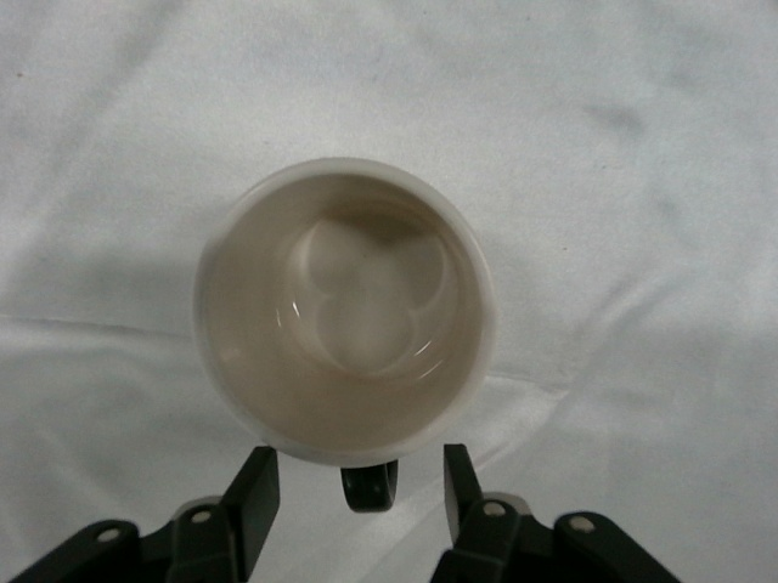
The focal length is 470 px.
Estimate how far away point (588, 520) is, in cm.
10.5
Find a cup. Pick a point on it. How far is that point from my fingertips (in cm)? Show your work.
Where the fingertips would meet: at (361, 464), depth ≈ 16.4 cm
Cup: at (344, 294), depth ≈ 21.2 cm
Forward = object depth − fingertip depth = 21.2 − 16.4 = 4.8 cm
Right of the fingertips ≈ -1.0 cm
Down from the fingertips ≈ -5.9 cm
Total distance = √(forward² + right² + down²) = √(4.8² + (-1.0)² + (-5.9)²) = 7.7 cm
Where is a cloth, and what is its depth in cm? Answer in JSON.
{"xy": [598, 136], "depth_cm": 21.2}
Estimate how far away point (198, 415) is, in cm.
23.8
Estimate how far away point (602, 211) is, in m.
0.21
